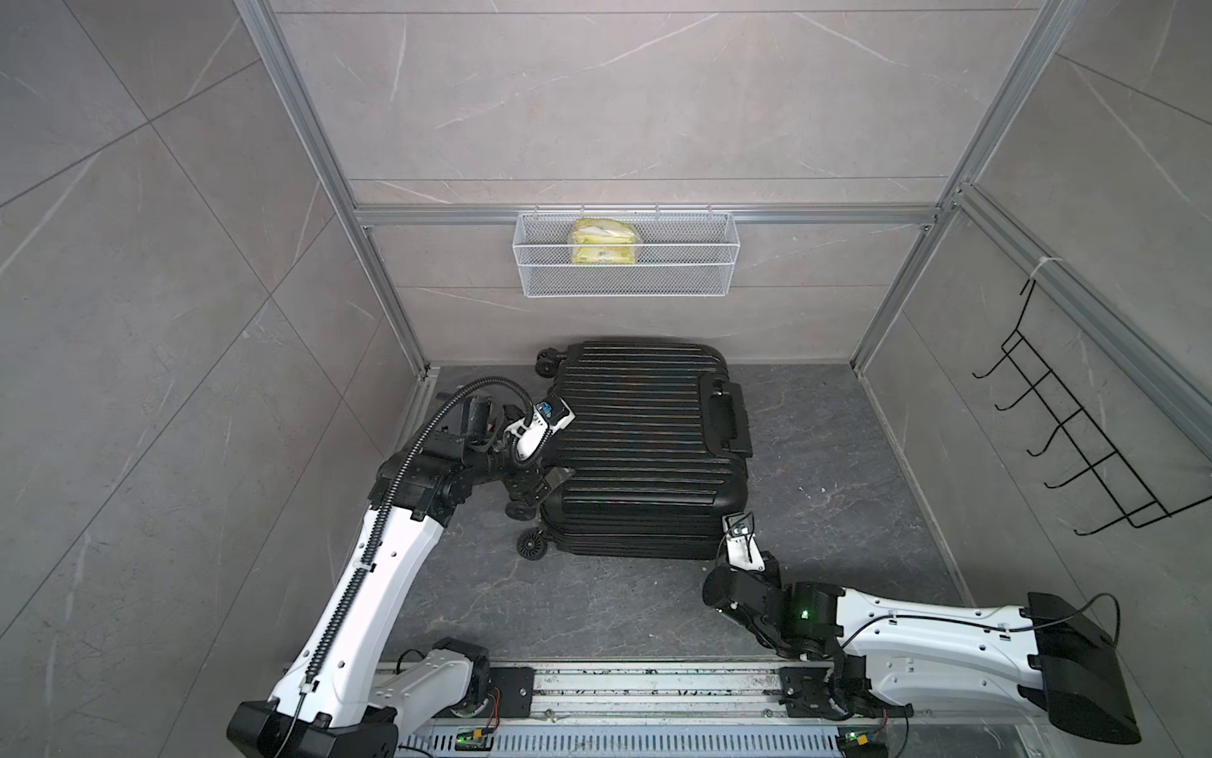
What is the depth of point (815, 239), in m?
0.994
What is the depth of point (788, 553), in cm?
90.6
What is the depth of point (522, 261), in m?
0.900
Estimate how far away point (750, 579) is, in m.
0.605
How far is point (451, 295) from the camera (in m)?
1.108
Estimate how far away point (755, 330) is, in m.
1.195
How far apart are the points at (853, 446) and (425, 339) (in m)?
1.105
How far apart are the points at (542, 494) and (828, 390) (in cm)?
86.0
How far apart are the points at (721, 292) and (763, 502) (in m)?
0.454
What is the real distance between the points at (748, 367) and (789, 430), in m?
0.210
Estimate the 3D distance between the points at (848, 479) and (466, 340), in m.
0.988
